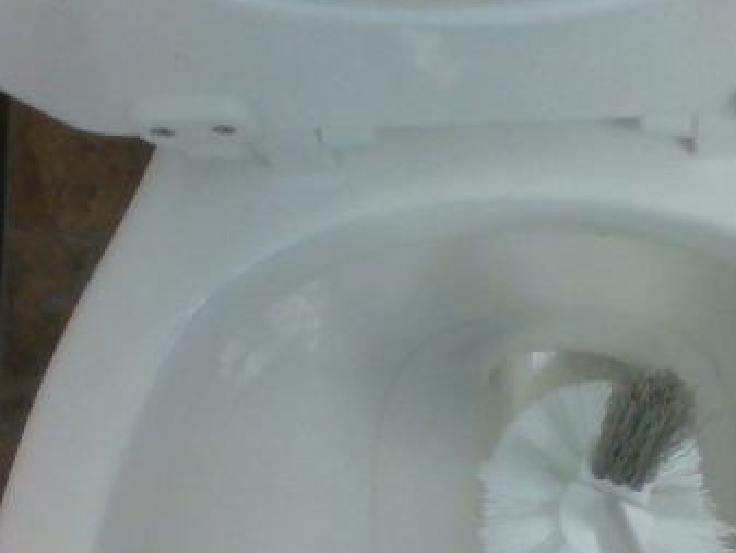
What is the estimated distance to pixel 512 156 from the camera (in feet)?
1.456

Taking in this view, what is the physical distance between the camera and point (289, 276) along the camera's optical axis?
19.30 inches

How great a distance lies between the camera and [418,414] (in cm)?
61.9

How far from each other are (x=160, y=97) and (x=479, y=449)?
0.306 m

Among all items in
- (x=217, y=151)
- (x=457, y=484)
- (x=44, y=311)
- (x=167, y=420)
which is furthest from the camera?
(x=44, y=311)

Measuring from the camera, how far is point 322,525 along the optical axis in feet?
1.871

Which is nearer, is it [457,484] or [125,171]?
[457,484]

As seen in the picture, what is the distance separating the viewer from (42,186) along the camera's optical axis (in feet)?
2.897

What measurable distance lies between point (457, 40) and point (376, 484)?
28.6 centimetres

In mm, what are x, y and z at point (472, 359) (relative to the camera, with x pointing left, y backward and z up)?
(-51, -639, -40)

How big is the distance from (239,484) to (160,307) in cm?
9.9

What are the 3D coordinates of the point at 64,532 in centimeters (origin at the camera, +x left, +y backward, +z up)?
(10.1, -45.2, -8.5)

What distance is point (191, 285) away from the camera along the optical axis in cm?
46.2

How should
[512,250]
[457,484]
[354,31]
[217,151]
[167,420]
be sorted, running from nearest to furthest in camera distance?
[354,31] < [217,151] < [167,420] < [512,250] < [457,484]

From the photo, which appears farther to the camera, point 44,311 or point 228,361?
point 44,311

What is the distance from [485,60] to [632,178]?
3.50 inches

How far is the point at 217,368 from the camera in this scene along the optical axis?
49.7 cm

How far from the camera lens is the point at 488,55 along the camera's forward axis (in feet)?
1.207

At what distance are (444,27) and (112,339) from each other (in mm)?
176

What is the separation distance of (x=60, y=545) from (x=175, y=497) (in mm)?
52

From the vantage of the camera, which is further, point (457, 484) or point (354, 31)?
point (457, 484)

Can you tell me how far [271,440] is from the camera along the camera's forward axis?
543 millimetres

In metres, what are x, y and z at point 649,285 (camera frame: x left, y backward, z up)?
(-0.120, -0.558, -0.004)
